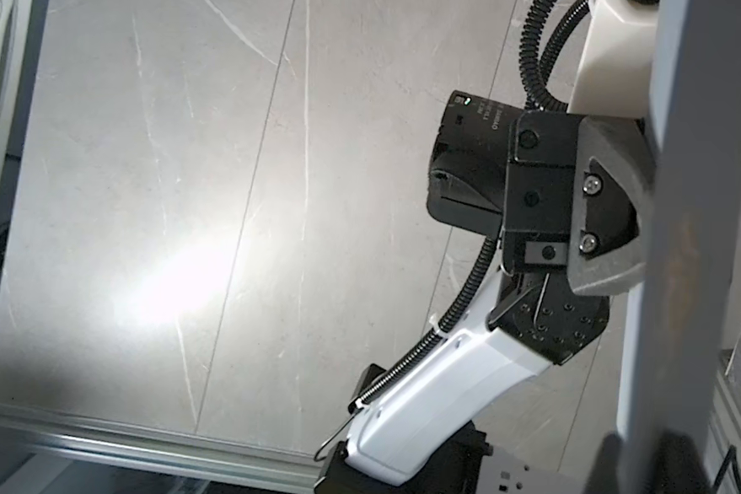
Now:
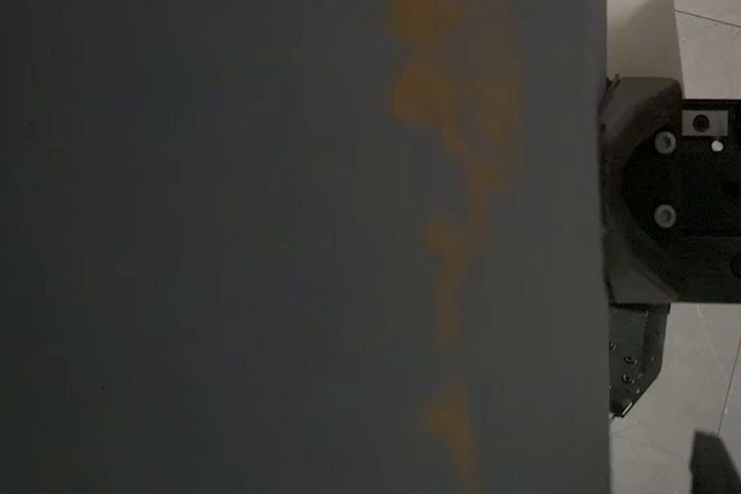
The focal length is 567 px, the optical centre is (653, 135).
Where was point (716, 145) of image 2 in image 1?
moved
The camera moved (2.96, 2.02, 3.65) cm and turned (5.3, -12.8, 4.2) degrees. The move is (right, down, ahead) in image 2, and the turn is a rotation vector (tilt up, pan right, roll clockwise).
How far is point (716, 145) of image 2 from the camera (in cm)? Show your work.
In image 1: it moved, so can't triangulate
Depth ≈ 19.4 cm
